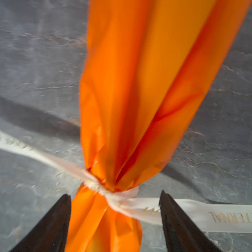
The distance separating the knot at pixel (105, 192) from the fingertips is 3 centimeters.
